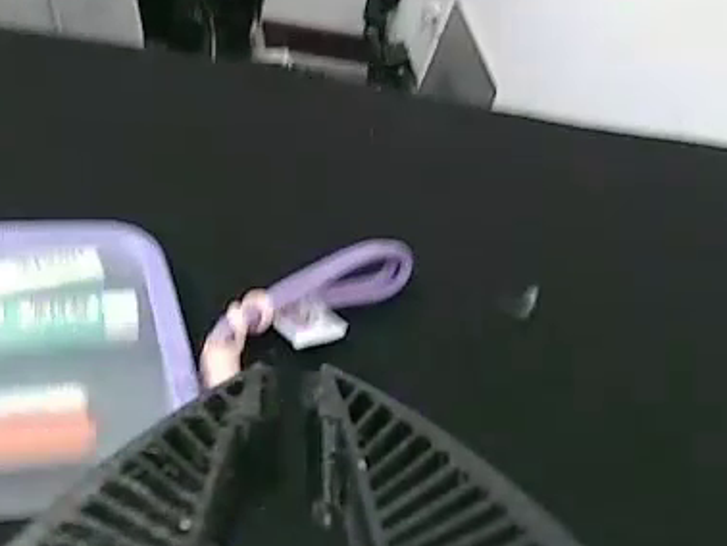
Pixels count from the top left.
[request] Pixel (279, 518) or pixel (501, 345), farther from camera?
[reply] pixel (501, 345)
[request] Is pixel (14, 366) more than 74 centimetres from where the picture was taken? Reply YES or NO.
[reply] NO
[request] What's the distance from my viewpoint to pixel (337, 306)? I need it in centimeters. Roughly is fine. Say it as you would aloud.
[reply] thirty-nine centimetres
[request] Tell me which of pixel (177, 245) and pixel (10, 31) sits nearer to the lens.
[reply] pixel (177, 245)
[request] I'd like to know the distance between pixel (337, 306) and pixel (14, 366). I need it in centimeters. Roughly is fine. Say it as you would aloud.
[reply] thirteen centimetres
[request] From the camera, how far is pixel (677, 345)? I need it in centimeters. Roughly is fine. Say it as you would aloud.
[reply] forty-two centimetres
